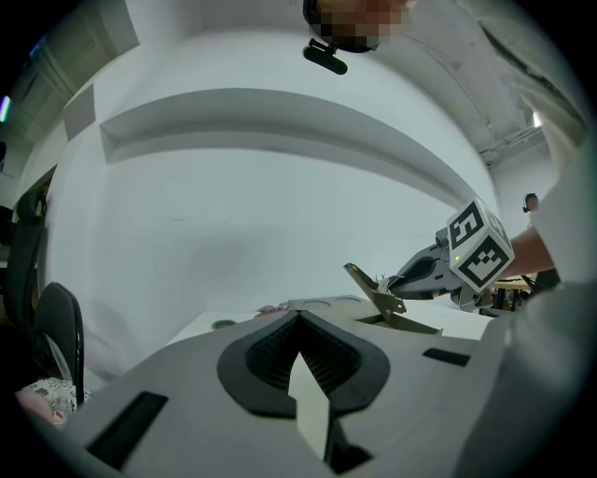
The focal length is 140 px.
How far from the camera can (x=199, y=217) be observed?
0.412 meters

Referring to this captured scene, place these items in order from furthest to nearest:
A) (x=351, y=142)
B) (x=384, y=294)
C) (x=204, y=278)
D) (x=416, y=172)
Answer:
(x=416, y=172) > (x=351, y=142) > (x=204, y=278) > (x=384, y=294)

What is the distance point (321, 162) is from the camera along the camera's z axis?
0.532 metres

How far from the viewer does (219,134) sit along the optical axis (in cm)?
45.7

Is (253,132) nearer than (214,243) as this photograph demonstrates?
No

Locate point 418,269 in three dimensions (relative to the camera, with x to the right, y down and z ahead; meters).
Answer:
(0.211, 0.053, 0.200)

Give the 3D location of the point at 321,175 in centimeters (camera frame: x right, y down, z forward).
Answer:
(9.2, -25.3, 52.5)

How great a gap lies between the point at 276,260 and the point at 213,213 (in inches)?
10.39

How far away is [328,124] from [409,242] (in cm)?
66.3

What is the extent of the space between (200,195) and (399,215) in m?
0.853

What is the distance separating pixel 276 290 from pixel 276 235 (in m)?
0.180

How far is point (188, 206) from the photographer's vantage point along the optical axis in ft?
1.336

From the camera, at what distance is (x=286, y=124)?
1.686ft

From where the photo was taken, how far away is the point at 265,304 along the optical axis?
42.3cm

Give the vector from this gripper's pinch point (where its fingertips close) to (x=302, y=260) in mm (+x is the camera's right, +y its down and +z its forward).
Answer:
(7, 20, 357)

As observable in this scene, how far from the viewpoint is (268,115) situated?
461 millimetres

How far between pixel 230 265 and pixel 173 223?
0.258m

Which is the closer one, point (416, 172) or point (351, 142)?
point (351, 142)

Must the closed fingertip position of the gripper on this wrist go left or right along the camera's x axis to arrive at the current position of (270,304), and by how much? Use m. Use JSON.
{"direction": "left", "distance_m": 0.096}

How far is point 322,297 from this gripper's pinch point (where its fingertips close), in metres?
0.392

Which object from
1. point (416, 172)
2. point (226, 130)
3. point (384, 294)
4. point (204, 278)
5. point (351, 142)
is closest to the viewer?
point (384, 294)

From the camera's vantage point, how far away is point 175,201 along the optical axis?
0.398 metres

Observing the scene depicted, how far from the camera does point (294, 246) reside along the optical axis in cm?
46.7

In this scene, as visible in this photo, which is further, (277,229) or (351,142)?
(351,142)

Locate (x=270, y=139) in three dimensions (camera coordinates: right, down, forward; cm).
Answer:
(-11.5, -40.7, 49.9)

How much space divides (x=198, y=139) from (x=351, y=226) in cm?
72.2

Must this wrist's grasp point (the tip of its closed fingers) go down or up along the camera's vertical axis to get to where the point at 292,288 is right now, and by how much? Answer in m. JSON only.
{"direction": "down", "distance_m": 0.109}
